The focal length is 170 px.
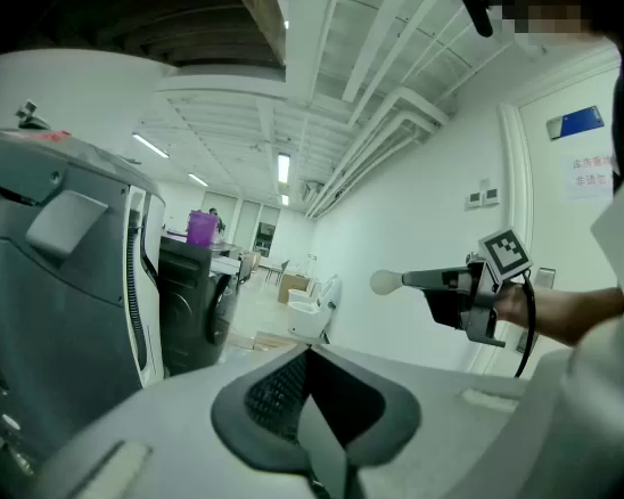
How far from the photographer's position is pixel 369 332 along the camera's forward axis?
1.479m

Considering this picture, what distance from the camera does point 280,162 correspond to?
2666mm

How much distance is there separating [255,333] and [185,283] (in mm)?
1595

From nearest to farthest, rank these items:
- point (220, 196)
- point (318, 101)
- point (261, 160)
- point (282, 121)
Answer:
point (318, 101), point (282, 121), point (261, 160), point (220, 196)

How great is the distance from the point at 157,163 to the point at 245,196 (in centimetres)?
284.8

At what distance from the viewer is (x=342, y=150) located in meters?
2.505

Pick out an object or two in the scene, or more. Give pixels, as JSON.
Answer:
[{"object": "wall notices", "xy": [591, 178]}]

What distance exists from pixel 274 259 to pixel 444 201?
14.095 feet

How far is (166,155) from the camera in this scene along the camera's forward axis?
3.123 meters

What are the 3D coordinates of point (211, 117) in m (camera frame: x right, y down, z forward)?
(-1.572, -2.123, 2.129)

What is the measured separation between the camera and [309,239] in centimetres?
498.4

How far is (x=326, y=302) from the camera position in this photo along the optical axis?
7.761ft

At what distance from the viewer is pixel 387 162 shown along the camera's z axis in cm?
200.5

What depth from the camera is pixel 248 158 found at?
3.514 meters

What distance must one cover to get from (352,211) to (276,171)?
186.1 cm

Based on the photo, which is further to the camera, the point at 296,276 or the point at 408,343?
the point at 296,276

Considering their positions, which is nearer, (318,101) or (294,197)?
(318,101)

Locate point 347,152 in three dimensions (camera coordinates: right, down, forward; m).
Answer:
(0.455, -1.229, 2.004)
